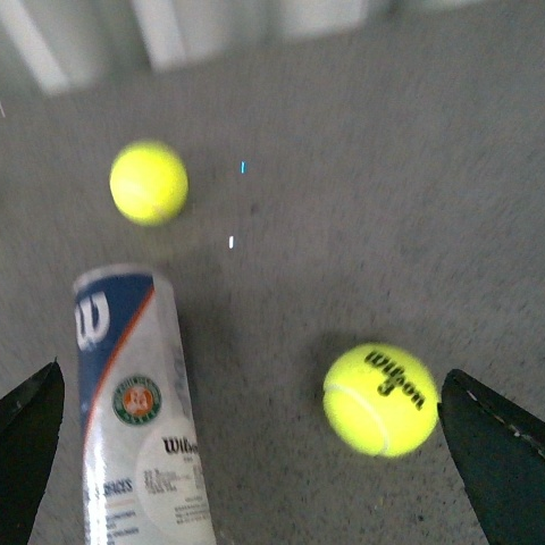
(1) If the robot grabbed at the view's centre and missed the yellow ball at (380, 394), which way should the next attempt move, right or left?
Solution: right
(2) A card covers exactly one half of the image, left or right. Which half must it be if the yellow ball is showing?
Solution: left
